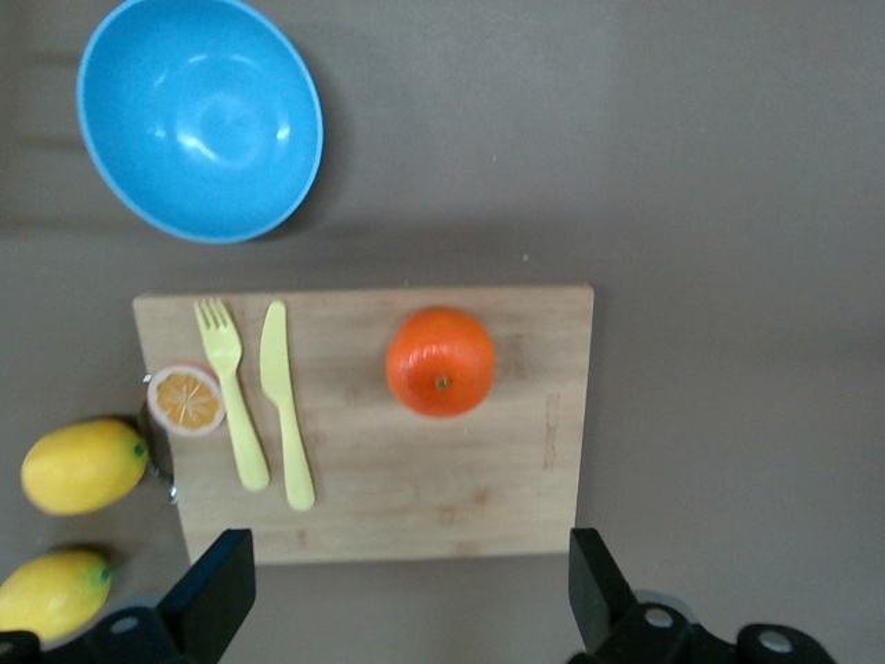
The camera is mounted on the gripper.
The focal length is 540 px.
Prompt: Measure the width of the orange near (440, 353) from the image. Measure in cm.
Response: about 7 cm

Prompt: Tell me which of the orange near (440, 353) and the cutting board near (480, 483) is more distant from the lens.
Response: the cutting board

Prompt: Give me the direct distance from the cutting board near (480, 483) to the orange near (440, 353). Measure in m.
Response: about 0.15 m

